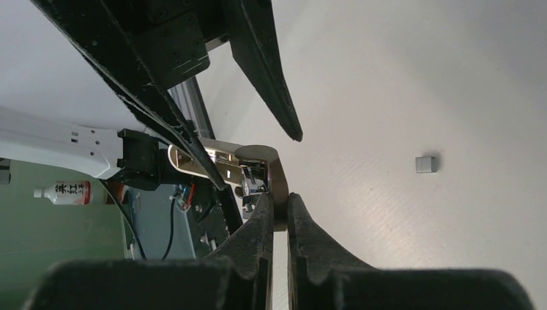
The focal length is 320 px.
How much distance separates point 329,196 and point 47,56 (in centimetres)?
64.9

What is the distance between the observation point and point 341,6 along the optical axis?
339mm

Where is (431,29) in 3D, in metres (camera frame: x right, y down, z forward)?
(0.130, -0.103, 0.255)

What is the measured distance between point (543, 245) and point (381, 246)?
11.7 centimetres

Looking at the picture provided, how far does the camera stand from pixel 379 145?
28.4 centimetres

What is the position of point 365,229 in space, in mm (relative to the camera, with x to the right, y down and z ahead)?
(85, 70, 288)

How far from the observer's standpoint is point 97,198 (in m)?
0.991

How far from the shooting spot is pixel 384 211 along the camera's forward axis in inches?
10.75

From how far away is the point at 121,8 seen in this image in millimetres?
149

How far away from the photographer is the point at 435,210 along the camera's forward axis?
0.238 meters

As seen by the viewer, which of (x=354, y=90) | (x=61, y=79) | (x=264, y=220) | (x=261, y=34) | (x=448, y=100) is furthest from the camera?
(x=61, y=79)

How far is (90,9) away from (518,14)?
0.253 meters

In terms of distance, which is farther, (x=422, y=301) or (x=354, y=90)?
(x=354, y=90)

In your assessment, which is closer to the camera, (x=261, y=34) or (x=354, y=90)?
(x=261, y=34)

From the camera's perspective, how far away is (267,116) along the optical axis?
1.406 feet

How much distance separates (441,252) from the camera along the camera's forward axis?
231 mm

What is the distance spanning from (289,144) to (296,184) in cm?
5.1

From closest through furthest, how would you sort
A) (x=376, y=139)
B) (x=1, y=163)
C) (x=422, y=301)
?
(x=422, y=301)
(x=376, y=139)
(x=1, y=163)

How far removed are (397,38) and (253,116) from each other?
231 millimetres

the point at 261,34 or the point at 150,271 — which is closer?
the point at 150,271

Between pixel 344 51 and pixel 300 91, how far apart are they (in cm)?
7.2

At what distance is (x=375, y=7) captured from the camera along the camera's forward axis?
0.993 feet

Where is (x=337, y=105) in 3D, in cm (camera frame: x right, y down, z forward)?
(6.8, -5.2, 33.0)
